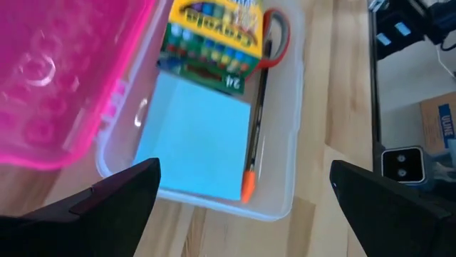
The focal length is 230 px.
Say how far the lid near x=68, y=43 is from the light blue square notepad near x=195, y=132.
A. 14.7 cm
B. 10.2 cm
B.

Can the hand, opened 5 cm, get around the light blue square notepad?
A. No
B. Yes
A.

